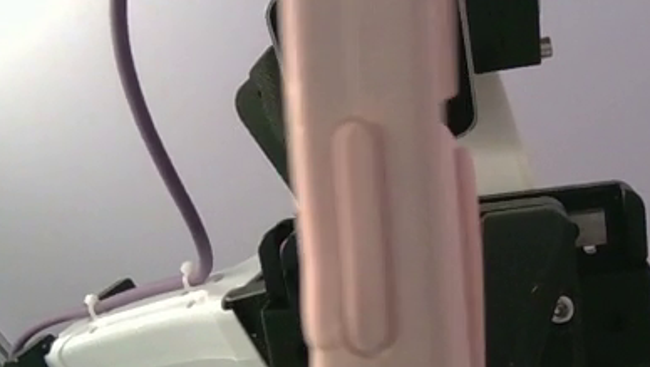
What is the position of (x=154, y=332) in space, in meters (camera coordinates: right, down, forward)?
(-0.088, 0.079, 0.388)

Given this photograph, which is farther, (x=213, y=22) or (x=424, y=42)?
(x=213, y=22)

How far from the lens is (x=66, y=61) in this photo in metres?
0.805

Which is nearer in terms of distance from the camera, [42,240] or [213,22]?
[213,22]

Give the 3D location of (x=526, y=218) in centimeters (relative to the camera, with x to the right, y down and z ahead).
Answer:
(4.5, 0.8, 15.7)

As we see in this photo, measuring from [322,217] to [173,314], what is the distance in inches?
13.13

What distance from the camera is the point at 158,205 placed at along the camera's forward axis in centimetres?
82.2

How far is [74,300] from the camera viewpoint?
85.5 centimetres

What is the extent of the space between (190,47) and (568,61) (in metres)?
0.394

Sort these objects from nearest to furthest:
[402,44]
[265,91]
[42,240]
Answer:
[402,44] → [265,91] → [42,240]

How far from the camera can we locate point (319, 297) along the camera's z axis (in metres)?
0.056

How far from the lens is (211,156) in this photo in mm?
803

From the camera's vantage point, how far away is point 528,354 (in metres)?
0.150

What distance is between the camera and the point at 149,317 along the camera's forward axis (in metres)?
0.393

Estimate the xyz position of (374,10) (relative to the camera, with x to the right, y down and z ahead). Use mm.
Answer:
(4, -12, 53)

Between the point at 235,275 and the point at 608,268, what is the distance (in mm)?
215

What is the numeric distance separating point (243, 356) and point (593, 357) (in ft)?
0.644

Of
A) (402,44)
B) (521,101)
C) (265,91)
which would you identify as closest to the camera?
(402,44)

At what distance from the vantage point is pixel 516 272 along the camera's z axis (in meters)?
0.153

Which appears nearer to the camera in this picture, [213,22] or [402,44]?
[402,44]

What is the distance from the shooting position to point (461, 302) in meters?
0.056

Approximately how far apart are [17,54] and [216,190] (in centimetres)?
24.5

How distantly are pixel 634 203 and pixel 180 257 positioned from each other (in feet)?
2.286
